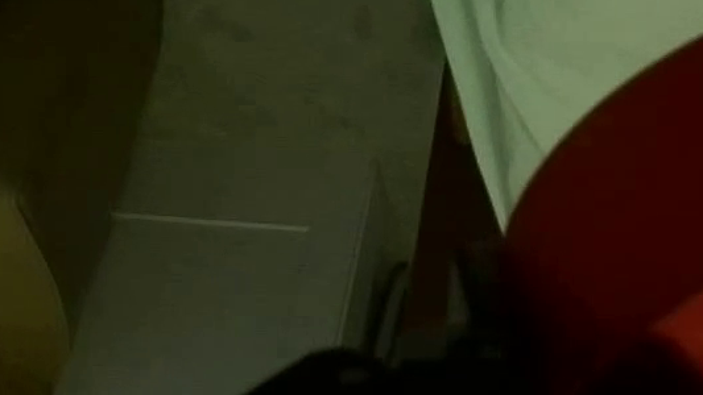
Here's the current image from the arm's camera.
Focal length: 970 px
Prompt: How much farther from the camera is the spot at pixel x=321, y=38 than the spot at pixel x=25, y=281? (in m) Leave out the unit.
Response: 0.5

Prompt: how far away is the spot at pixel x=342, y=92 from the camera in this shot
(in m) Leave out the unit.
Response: 1.7

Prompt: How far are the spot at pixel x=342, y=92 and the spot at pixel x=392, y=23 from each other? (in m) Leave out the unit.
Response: 0.2

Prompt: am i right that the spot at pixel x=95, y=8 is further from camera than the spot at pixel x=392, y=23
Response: Nope.

